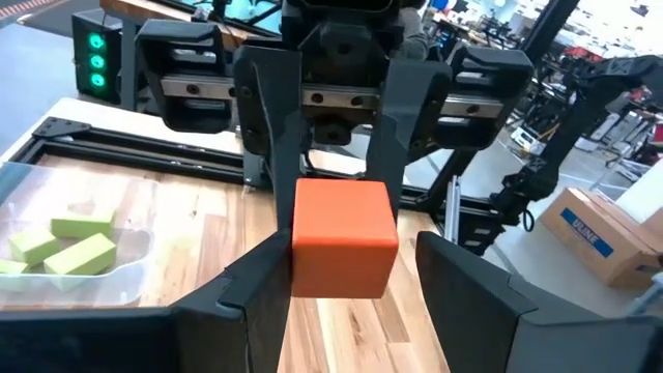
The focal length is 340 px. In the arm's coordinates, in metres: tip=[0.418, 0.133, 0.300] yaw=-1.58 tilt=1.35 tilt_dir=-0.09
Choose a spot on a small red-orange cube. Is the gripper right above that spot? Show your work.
Small red-orange cube: at (344, 226)
Where the gripper would land: (364, 248)
Offset right in the image ≈ -0.009 m
Offset up in the image ≈ 0.001 m
Image right, in the arm's axes = (cos(yaw), sin(yaw)) = (cos(-1.58), sin(-1.58)) = (-0.009, -1.000)
Image up, in the arm's axes = (-sin(yaw), cos(yaw)) = (1.000, -0.009)
Move = offset right × image right + offset up × image up = -0.009 × (-0.009, -1.000) + 0.001 × (1.000, -0.009) = (0.001, 0.009) m
New position = tip + move = (0.418, 0.133) + (0.001, 0.009) = (0.419, 0.142) m
Distance to move = √(0.001² + 0.009²) = 0.009 m
Lined up (within 0.02 m)? 0.009 < 0.02, so yes
